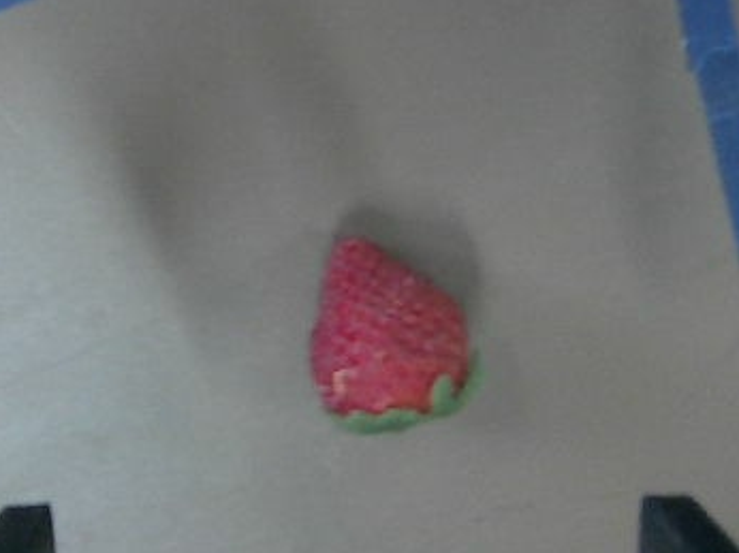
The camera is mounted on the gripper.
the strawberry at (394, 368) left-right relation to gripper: Right
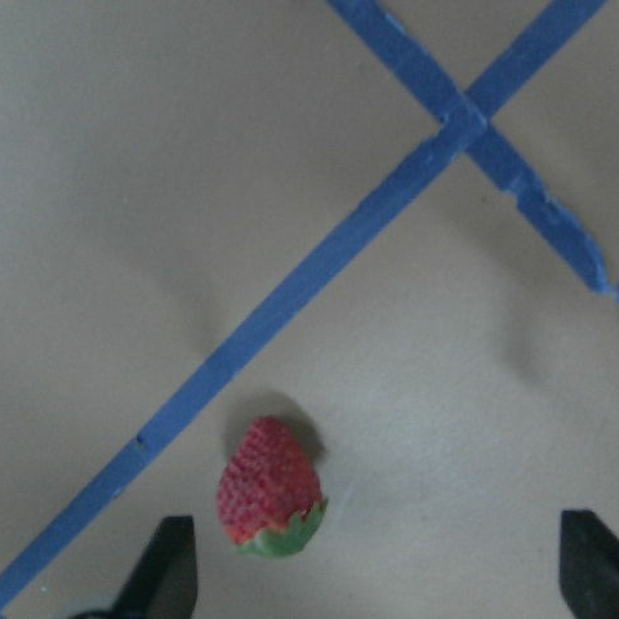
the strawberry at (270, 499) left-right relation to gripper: Left
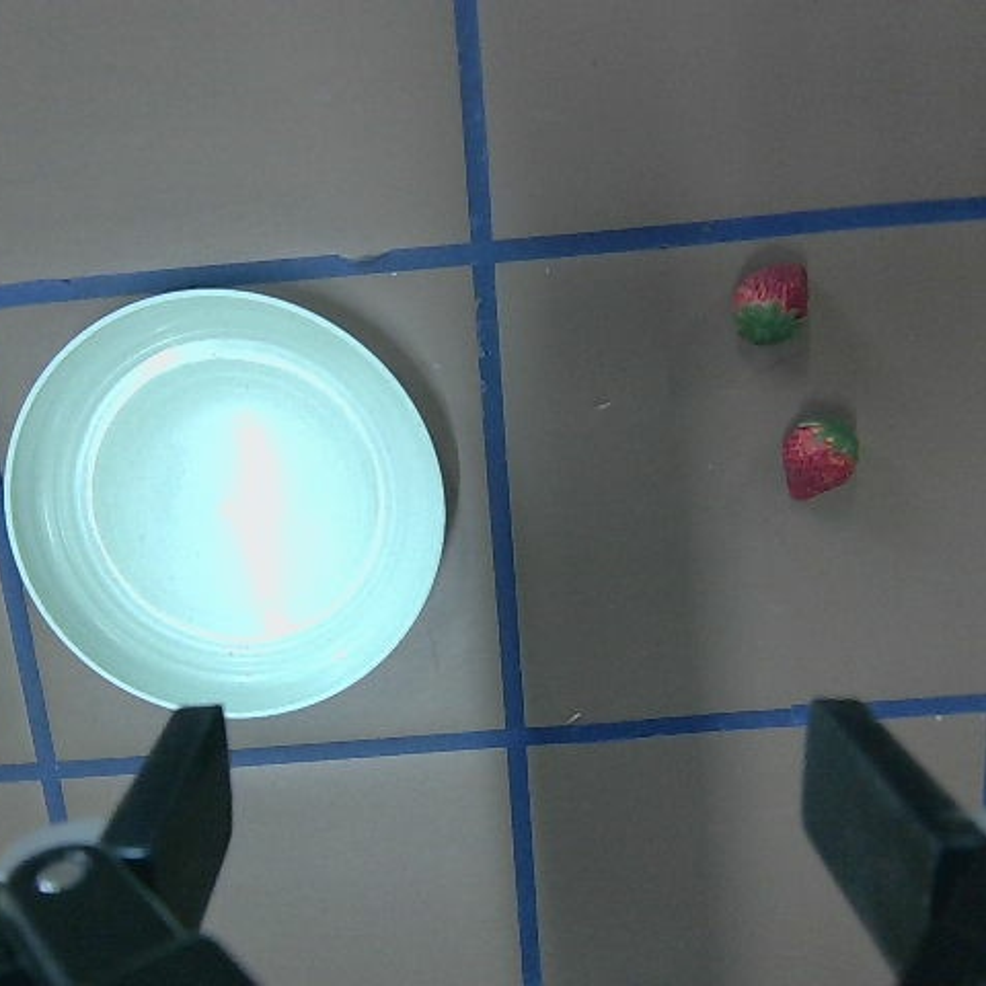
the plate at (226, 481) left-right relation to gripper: Left
